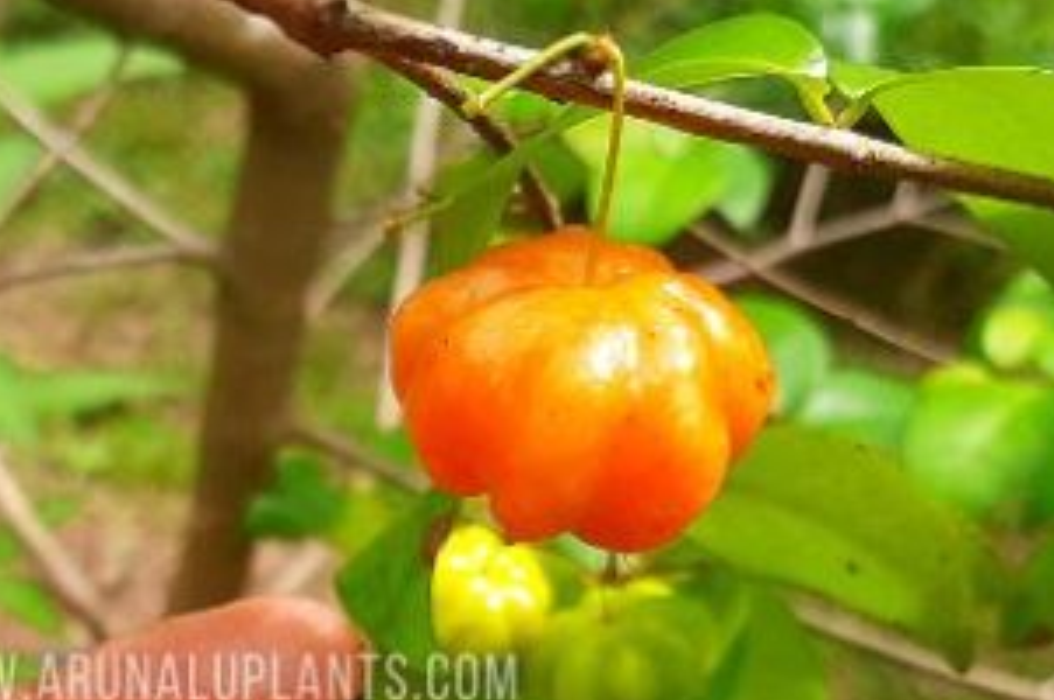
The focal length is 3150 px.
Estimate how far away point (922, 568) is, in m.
0.292
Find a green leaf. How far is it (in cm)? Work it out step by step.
Location: (852, 537)
Endpoints: (730, 477), (982, 600)
Size in the image = √((982 - 730)² + (600 - 477)²) = 280 px
True size ≈ 2.6 cm
Depth = focal length × true size / size in the image = 3150 × 2.6 / 280 = 29.2 cm
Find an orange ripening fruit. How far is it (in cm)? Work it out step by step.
Location: (579, 386)
Endpoints: (393, 348), (761, 421)
Size in the image = √((761 - 393)² + (421 - 348)²) = 375 px
True size ≈ 3.1 cm
Depth = focal length × true size / size in the image = 3150 × 3.1 / 375 = 26.0 cm
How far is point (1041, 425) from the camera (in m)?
0.338
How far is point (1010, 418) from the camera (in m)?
0.340
